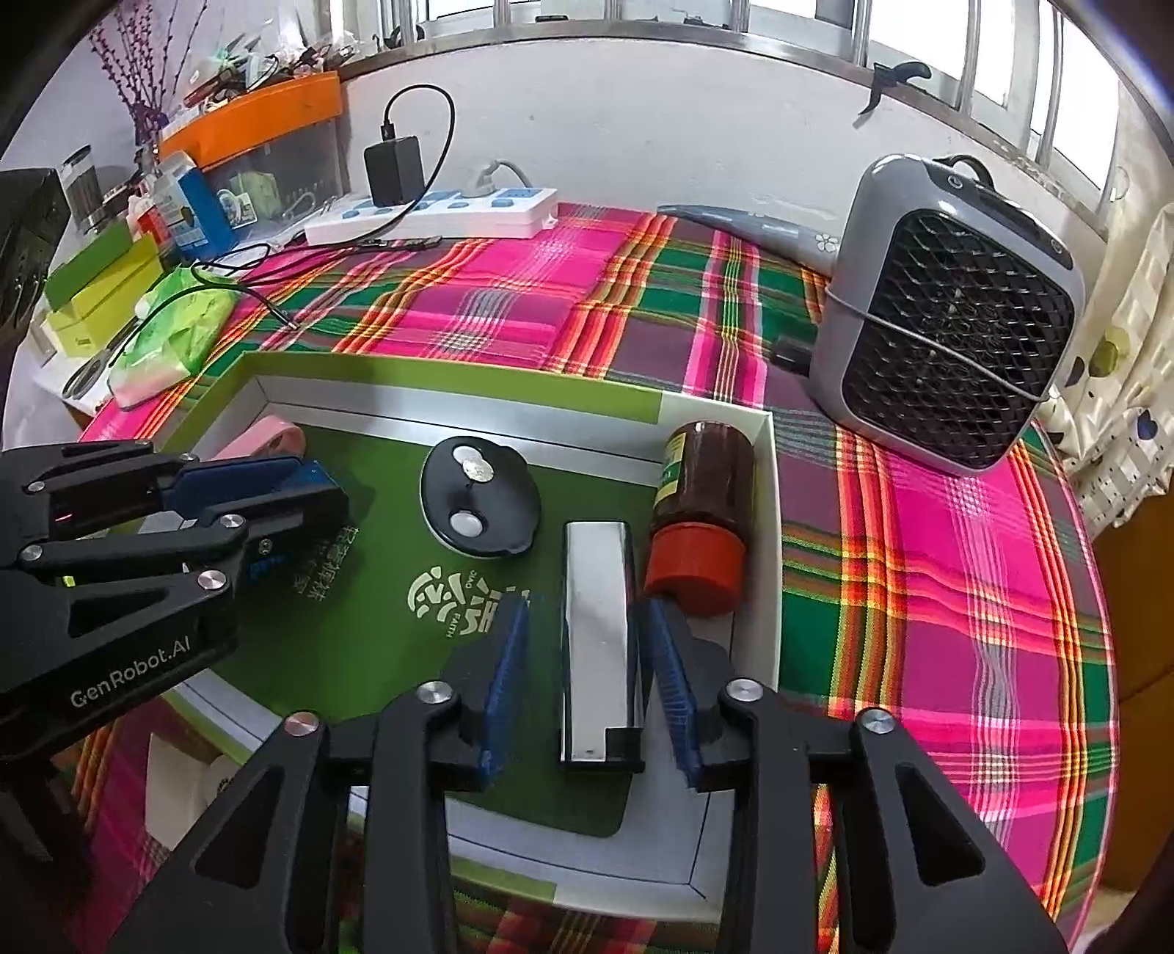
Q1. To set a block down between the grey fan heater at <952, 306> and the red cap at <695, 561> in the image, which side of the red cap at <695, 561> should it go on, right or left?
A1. right

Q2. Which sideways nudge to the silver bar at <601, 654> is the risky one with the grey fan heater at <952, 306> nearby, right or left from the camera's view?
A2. right

